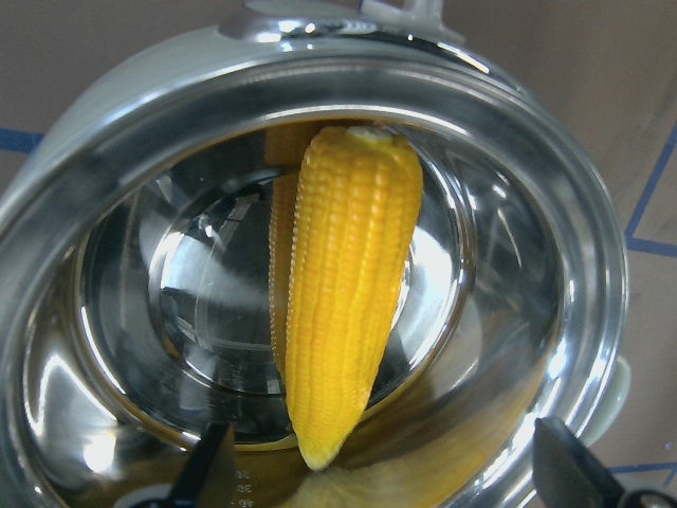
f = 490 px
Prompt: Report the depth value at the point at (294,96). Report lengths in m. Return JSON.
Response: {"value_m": 0.129}

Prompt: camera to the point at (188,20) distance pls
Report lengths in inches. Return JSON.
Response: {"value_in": 8.9}

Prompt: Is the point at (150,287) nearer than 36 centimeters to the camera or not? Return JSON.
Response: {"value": true}

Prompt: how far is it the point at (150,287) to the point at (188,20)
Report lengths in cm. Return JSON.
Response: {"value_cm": 12.5}

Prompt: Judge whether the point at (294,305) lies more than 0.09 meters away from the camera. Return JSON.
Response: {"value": true}

